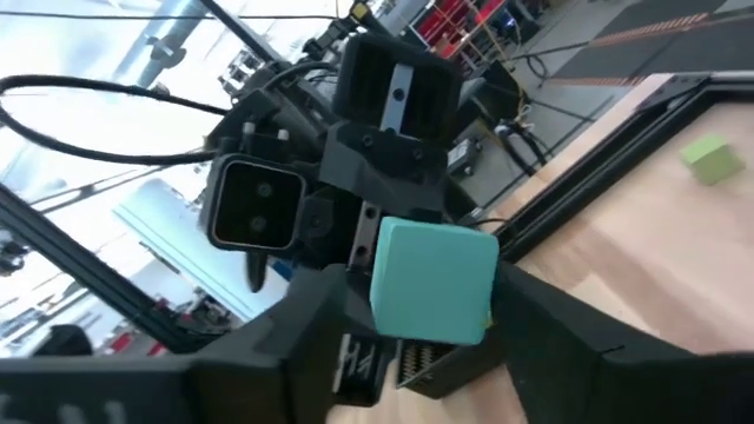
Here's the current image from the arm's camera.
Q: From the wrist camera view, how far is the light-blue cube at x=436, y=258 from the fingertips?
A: 1.1cm.
